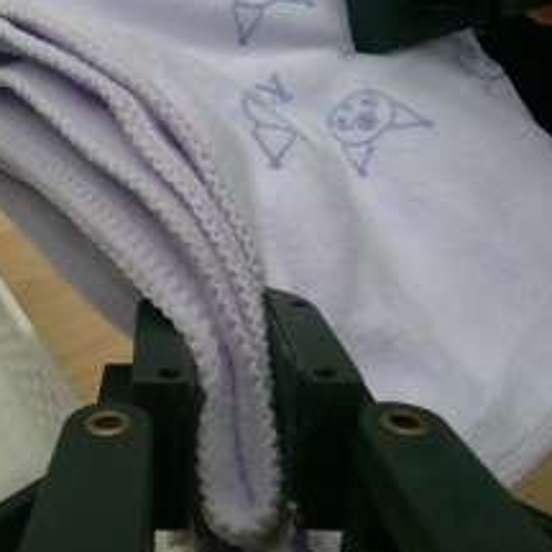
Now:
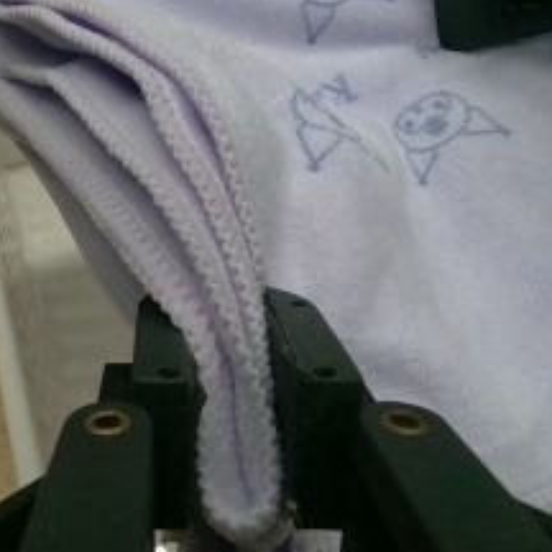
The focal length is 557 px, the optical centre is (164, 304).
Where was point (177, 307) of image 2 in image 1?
moved
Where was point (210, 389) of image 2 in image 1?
moved
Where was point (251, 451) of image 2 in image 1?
moved
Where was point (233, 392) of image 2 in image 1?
moved
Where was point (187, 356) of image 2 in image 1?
on the gripper
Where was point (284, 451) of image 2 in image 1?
on the gripper
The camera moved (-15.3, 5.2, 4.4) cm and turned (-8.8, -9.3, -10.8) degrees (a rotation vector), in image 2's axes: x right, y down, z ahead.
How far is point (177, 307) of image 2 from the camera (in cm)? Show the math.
Match in image 1: it moved, so can't triangulate
Depth ≈ 9.1 cm
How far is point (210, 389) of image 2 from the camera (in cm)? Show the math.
Match in image 1: it moved, so can't triangulate
Depth ≈ 8.9 cm
